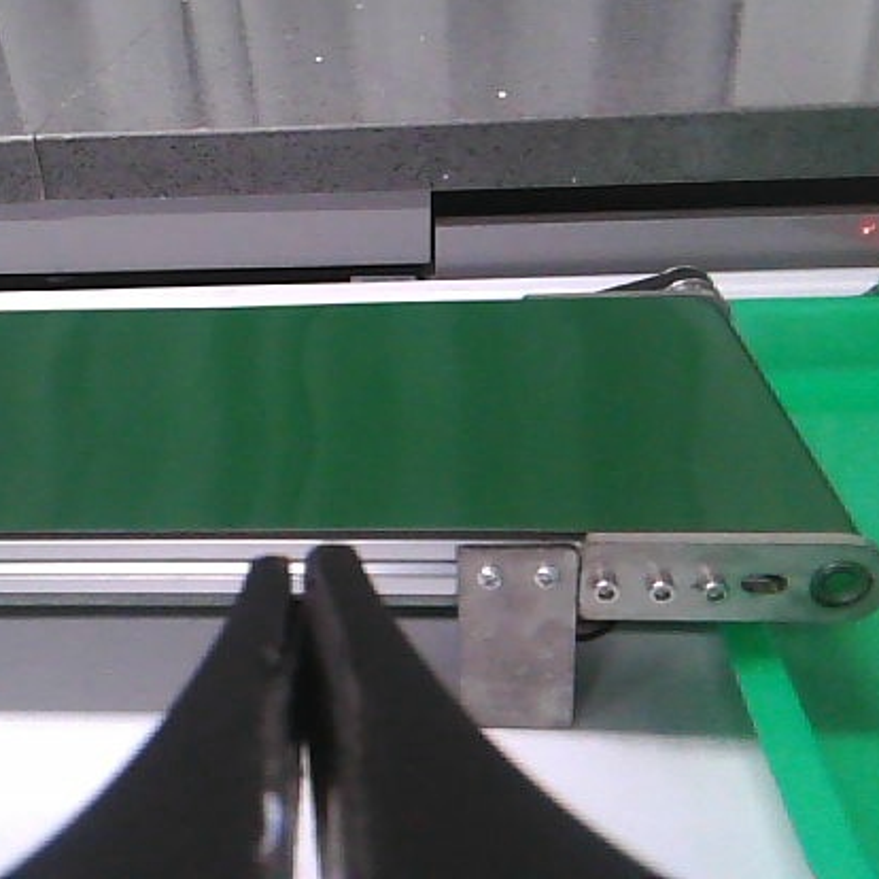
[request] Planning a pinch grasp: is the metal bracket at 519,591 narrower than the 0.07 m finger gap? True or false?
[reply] true
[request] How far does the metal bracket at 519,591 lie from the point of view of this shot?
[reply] approximately 0.301 m
